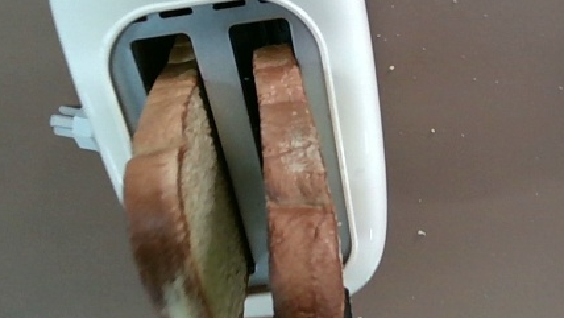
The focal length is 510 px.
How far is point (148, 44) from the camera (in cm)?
22.1
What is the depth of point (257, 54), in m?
0.214
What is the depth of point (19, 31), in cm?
36.1
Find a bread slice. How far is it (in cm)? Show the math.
Position in the image: (307, 280)
Endpoints: (268, 221), (333, 215)
Size in pixels = sqrt((333 - 268)^2 + (221 - 215)^2) = 65 px
Real size ≈ 1.7 cm
Depth = focal length * real size / size in pixels = 510 * 1.7 / 65 = 13.3 cm
